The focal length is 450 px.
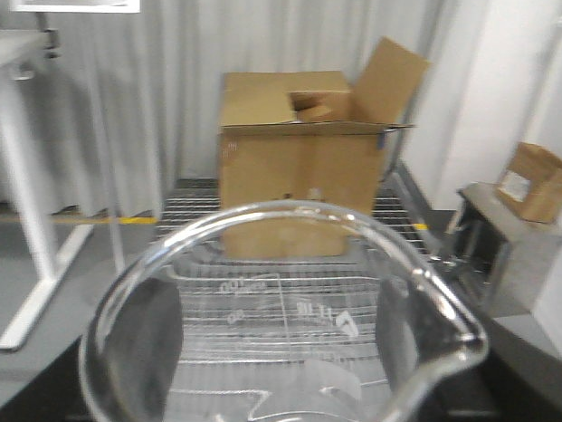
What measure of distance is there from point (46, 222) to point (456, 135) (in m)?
1.603

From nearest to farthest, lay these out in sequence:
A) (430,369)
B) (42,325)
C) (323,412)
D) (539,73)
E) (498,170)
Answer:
(430,369)
(323,412)
(42,325)
(539,73)
(498,170)

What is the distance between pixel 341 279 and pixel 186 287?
4.1 centimetres

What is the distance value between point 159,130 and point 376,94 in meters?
0.911

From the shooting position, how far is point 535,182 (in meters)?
1.467

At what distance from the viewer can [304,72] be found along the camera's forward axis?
6.076ft

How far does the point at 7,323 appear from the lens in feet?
4.972

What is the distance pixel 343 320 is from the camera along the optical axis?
0.657ft

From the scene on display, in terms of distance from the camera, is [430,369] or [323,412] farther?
[323,412]

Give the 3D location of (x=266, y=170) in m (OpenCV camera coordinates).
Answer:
(-0.044, -0.122, 1.347)

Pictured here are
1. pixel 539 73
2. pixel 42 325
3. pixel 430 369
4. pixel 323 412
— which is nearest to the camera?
pixel 430 369

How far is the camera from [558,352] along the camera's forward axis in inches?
58.72

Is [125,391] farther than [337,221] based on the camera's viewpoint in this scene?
No

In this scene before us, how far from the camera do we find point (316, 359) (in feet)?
0.382

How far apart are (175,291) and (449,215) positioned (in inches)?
81.83

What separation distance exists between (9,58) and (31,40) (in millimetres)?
159

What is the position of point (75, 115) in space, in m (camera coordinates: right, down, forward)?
(-0.836, -0.390, 1.819)

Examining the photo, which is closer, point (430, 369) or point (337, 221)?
point (430, 369)

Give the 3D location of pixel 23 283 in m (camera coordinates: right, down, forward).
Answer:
(-0.951, 0.269, 1.680)

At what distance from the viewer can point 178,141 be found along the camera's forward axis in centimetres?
197.4

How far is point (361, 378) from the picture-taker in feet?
0.360

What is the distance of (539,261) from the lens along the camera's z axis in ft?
5.032

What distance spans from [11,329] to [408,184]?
170.8 cm
